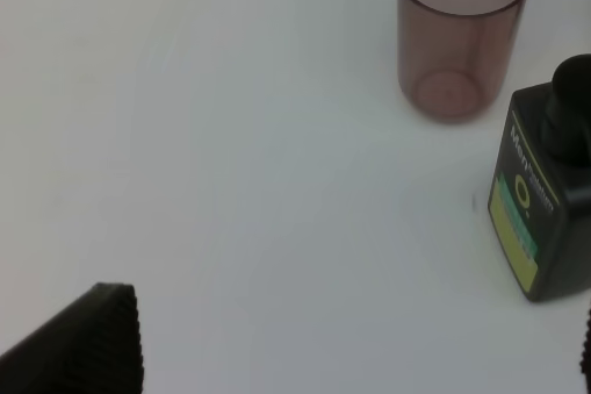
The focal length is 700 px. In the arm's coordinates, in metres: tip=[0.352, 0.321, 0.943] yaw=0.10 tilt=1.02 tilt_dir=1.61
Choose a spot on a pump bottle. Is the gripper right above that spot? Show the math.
Pump bottle: at (566, 192)
Spot straight below the gripper: below the image
Gap right in the image ≈ 0.092 m
Gap up in the image ≈ 0.088 m
Image right, in the arm's axes = (cos(yaw), sin(yaw)) = (cos(0.10), sin(0.10)) = (0.995, 0.100)
Image up, in the arm's axes = (-sin(yaw), cos(yaw)) = (-0.100, 0.995)
Move = gap right × image right + gap up × image up = 0.092 × (0.995, 0.100) + 0.088 × (-0.100, 0.995) = (0.083, 0.097) m
New position = tip + move = (0.352, 0.321) + (0.083, 0.097) = (0.435, 0.418) m
Distance to move = √(0.083² + 0.097²) = 0.128 m
Lined up (within 0.02 m)? 0.128 ≥ 0.02, so no
